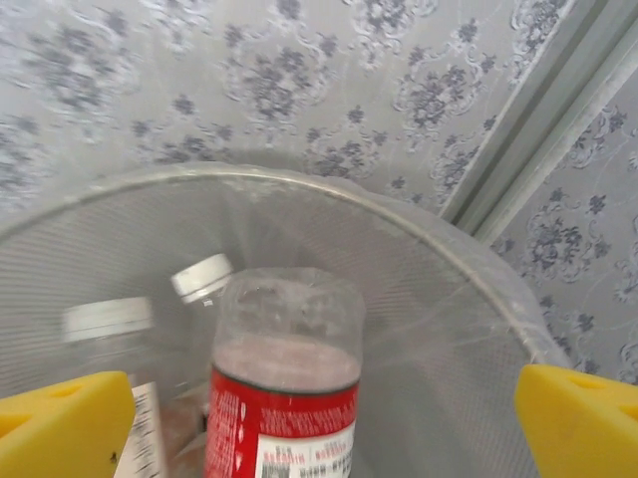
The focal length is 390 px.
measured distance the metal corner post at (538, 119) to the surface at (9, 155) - 14.2 in
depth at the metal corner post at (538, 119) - 11.2 in
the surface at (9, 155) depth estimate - 9.6 in
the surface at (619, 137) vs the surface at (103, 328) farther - The surface at (619, 137)
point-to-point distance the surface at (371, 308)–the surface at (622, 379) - 6.9 in
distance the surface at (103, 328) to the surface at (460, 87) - 10.9 in
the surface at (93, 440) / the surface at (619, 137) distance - 12.5 in
